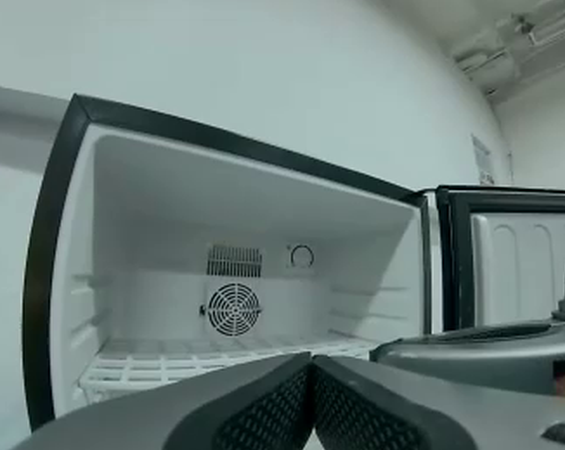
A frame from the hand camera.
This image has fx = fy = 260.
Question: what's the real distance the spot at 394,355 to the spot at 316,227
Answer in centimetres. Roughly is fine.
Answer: 30 cm.

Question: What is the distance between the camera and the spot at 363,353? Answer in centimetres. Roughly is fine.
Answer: 30 cm.

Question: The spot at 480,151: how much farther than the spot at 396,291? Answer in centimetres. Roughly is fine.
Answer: 125 cm.

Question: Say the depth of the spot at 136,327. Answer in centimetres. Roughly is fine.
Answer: 33 cm.

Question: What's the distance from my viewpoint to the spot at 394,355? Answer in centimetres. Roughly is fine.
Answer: 9 cm.

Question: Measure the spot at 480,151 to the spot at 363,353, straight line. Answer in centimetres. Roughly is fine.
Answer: 201 cm.

